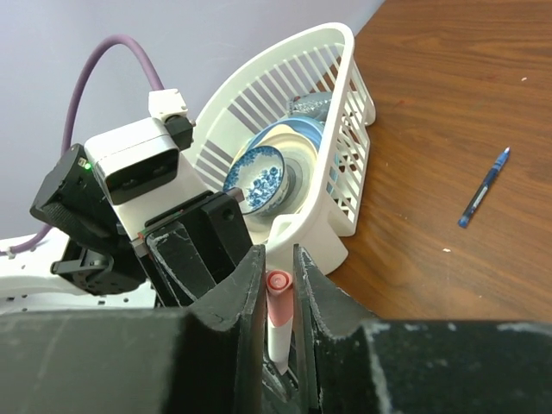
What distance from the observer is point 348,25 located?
2.541ft

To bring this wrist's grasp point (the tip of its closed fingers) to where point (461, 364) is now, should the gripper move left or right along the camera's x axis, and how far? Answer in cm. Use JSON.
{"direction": "right", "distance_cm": 1.8}

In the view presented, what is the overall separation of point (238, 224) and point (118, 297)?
310 millimetres

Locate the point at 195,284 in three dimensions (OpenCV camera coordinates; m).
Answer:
(-0.052, 0.043, 0.201)

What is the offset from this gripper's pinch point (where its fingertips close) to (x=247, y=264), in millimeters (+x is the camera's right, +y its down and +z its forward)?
(-11, 0, -32)

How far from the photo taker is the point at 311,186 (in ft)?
1.242

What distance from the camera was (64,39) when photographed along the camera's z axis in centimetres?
51.8

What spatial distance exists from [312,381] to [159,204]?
0.583ft

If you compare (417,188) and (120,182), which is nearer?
(120,182)

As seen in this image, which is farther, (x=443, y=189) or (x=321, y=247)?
(x=443, y=189)

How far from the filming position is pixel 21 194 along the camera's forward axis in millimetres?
577

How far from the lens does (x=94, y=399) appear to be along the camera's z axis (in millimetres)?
29

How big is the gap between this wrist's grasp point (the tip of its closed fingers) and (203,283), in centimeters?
7.5

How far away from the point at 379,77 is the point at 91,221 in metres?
0.574

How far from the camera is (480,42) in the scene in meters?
0.544

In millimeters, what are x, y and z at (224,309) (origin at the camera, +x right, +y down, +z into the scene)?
(-14, 23, 80)

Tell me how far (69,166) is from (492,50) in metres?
0.600

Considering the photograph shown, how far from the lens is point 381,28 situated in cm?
71.6

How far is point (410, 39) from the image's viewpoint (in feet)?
2.119

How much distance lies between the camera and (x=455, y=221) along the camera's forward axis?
1.420 feet

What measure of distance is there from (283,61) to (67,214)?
1.598ft

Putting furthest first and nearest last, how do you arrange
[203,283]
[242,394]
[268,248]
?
1. [268,248]
2. [203,283]
3. [242,394]

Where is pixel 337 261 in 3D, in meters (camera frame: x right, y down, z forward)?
(0.077, 0.070, 0.479)

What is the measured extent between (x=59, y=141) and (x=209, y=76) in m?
0.293

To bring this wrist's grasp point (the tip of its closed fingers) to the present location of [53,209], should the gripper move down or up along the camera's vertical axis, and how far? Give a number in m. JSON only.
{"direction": "up", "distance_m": 0.020}

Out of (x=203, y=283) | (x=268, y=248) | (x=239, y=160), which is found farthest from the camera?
(x=239, y=160)

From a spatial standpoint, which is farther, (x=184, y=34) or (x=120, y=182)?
(x=184, y=34)
